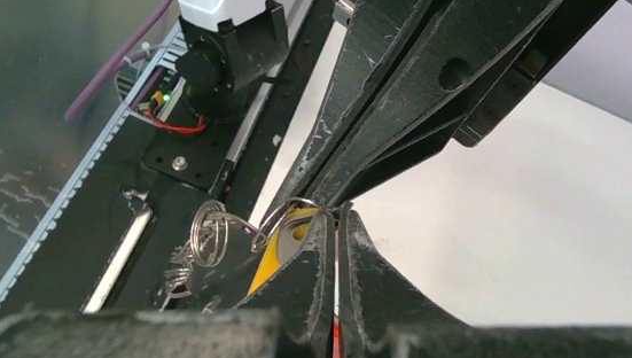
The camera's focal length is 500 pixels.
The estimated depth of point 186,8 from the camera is 40 cm.
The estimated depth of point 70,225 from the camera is 45 cm.
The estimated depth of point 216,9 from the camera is 38 cm.
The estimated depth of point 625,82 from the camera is 71 cm.
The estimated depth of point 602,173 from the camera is 64 cm.
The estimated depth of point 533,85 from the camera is 15 cm.
